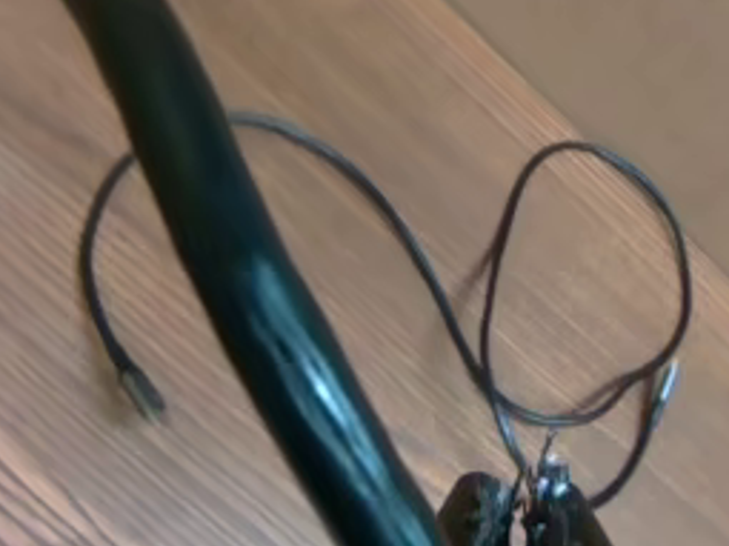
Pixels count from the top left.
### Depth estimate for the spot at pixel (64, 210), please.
approximately 18.2 in

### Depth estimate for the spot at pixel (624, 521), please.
approximately 20.3 in

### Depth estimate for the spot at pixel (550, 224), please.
approximately 22.8 in

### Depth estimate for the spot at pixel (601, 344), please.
approximately 22.0 in

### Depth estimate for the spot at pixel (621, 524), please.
approximately 20.3 in

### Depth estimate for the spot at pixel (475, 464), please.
approximately 19.4 in

